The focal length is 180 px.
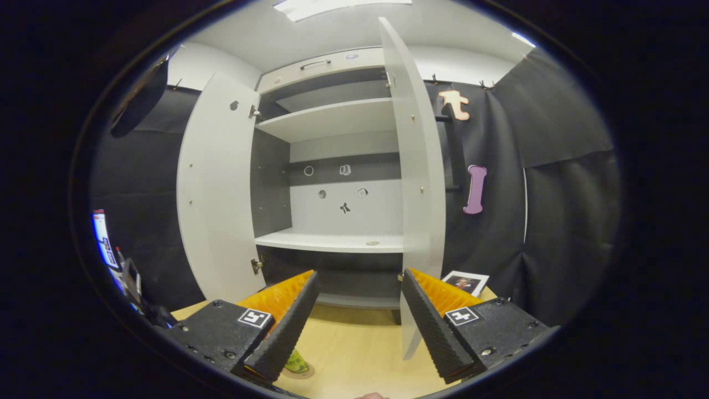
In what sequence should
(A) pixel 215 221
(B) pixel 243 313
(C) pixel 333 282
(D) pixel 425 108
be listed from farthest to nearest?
(C) pixel 333 282 > (A) pixel 215 221 > (D) pixel 425 108 > (B) pixel 243 313

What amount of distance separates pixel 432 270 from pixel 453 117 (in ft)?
0.617

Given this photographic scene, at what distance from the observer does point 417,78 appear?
143 mm

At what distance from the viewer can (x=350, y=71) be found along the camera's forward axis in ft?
1.357

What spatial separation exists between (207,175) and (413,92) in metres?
0.471

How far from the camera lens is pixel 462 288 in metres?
0.446

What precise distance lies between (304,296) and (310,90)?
694mm

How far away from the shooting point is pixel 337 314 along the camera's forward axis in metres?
0.537

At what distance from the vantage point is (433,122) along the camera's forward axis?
0.141 m

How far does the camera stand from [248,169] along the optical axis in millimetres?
484

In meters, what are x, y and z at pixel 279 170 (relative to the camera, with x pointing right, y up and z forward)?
(-0.317, 0.159, 0.686)

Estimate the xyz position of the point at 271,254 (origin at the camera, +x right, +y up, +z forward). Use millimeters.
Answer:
(-316, -215, 593)

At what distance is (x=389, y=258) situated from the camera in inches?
27.96

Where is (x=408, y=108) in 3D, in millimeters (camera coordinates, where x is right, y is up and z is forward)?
(70, 142, 196)

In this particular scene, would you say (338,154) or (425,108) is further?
(338,154)

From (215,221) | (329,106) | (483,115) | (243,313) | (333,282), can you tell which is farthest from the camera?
(483,115)

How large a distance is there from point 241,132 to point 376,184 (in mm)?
538

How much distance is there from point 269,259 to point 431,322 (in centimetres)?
64.0

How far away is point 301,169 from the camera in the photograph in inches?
29.91

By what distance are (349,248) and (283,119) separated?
0.498 meters

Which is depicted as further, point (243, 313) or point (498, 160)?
point (498, 160)

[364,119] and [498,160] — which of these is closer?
[364,119]

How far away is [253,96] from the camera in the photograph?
433 mm
